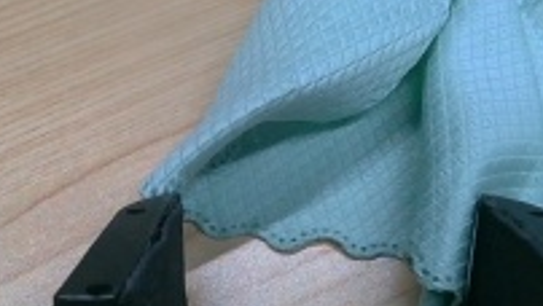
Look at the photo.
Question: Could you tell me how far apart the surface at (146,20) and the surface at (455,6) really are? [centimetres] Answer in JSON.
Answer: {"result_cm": 7.6}

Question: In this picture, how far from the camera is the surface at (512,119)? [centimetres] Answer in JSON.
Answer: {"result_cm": 9.9}

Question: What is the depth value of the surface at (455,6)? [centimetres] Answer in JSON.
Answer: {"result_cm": 11.6}

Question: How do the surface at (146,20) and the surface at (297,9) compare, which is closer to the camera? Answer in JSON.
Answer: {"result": "surface at (297,9)"}

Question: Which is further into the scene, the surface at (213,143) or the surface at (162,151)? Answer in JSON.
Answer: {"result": "surface at (162,151)"}

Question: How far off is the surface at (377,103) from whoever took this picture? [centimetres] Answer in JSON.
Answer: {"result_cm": 11.0}

